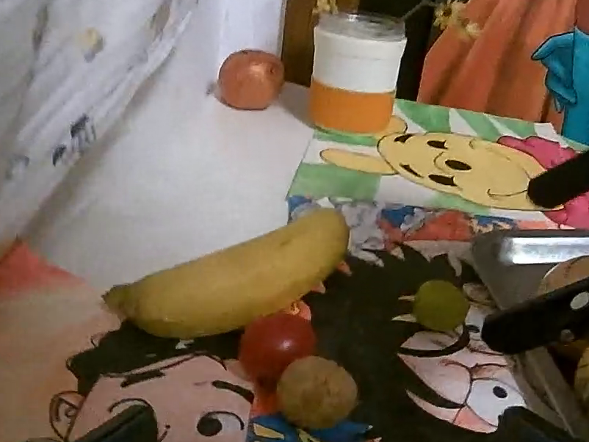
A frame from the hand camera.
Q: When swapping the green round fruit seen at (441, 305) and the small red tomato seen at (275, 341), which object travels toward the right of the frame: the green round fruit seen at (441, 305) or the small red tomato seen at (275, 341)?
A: the small red tomato
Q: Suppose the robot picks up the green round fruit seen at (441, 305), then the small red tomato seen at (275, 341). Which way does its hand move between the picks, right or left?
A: left
